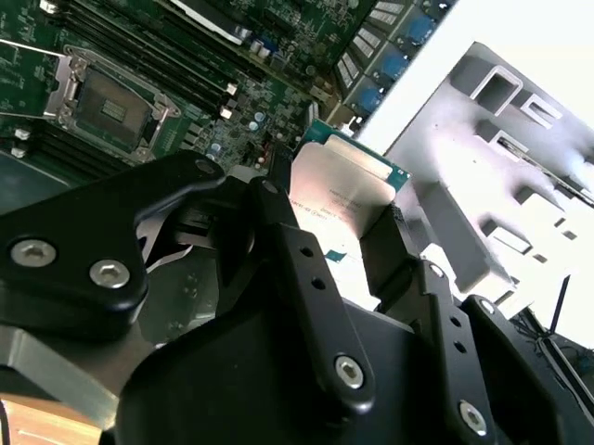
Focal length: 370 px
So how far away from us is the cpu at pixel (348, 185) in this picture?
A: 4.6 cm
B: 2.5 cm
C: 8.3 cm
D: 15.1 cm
D
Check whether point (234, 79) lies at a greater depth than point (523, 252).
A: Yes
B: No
B
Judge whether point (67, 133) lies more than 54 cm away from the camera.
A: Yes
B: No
B
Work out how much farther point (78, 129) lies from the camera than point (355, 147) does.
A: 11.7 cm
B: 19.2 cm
B
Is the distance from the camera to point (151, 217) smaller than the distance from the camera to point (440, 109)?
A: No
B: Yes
B
